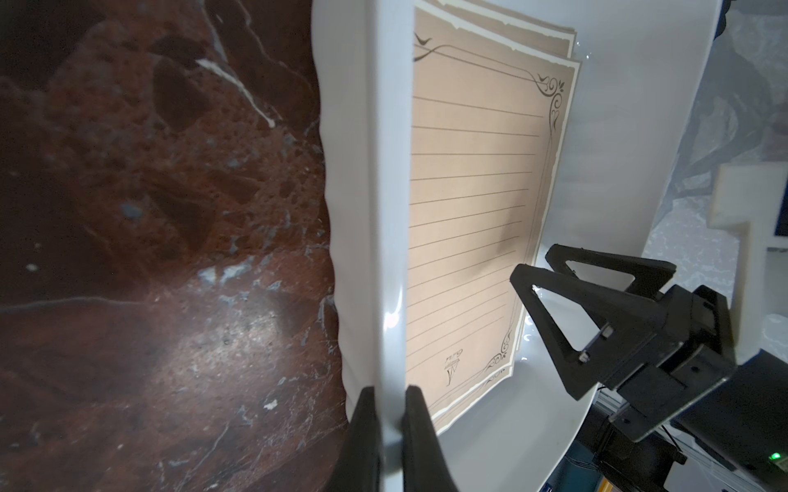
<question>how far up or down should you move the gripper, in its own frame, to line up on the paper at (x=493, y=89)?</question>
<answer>Shift 3.6 inches up to line up.</answer>
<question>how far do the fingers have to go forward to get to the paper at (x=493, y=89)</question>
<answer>The paper at (x=493, y=89) is 4.6 inches ahead.</answer>
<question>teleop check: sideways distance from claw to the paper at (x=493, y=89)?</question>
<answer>Roughly 2.3 inches to the right.</answer>
